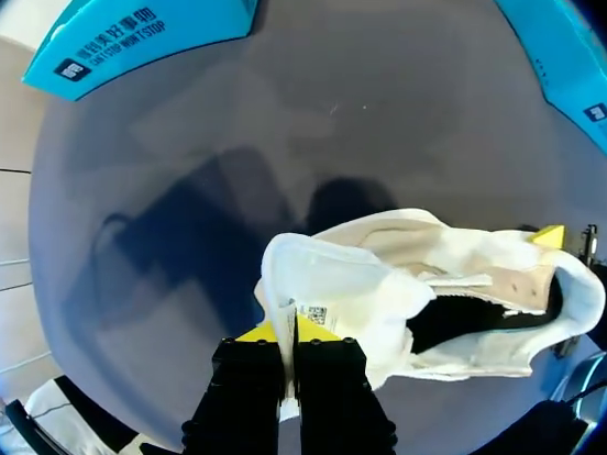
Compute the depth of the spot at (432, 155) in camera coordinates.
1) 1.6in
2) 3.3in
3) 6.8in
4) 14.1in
3)
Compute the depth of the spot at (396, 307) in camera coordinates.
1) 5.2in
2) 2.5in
1)
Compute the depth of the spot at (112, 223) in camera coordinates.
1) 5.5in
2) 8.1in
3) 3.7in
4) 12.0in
2)
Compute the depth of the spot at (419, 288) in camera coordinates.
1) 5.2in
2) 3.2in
1)
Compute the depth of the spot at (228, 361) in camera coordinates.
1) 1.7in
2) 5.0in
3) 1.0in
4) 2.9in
4)
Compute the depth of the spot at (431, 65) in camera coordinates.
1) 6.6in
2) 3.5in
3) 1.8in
1)
